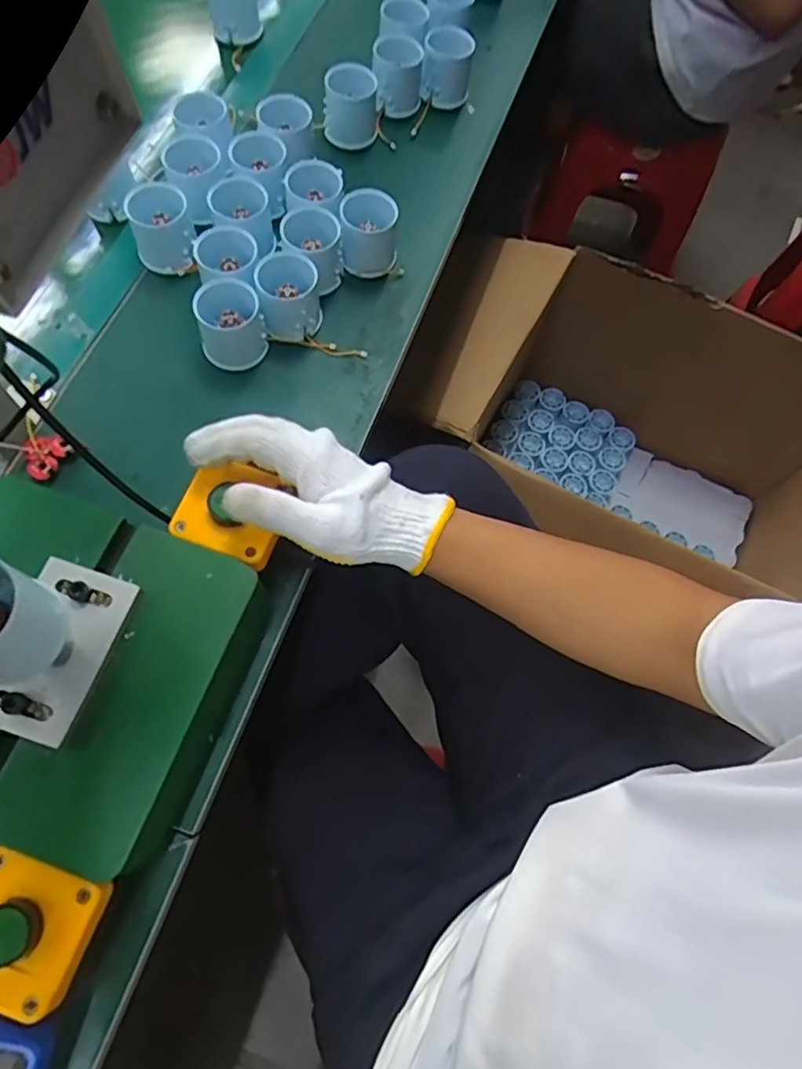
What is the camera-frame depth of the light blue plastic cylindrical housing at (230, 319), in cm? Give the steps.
Edge pixels: (218, 278), (241, 372)
Actual size across the line of sight ≈ 8.0 cm
Size in pixels = √((241 - 218)² + (372 - 278)²) = 97 px
Focal length ≈ 610 px
Depth = focal length · actual size / size in pixels = 610 · 8.0 / 97 = 50.3 cm
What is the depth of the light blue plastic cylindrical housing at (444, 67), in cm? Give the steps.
Edge pixels: (451, 25), (444, 111)
Actual size across the line of sight ≈ 9.2 cm
Size in pixels = √((451 - 444)² + (111 - 25)²) = 86 px
Depth = focal length · actual size / size in pixels = 610 · 9.2 / 86 = 65.3 cm
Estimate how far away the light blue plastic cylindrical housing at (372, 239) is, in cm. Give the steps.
Edge pixels: (368, 188), (368, 279)
Actual size across the line of sight ≈ 8.4 cm
Size in pixels = 279 - 188 = 91 px
Depth = focal length · actual size / size in pixels = 610 · 8.4 / 91 = 56.3 cm
